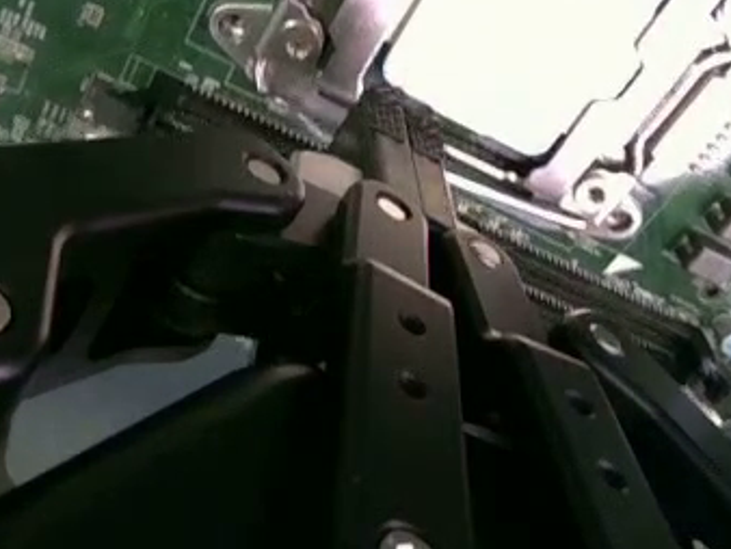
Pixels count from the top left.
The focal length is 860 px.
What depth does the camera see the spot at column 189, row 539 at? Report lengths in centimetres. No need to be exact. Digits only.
7
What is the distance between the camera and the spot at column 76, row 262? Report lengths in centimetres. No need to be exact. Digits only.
9
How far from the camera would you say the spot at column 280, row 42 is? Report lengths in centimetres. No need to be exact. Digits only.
16
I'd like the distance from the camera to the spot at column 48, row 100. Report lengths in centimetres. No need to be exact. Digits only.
17
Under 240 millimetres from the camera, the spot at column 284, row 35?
Yep
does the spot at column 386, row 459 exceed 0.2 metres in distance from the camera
Nope
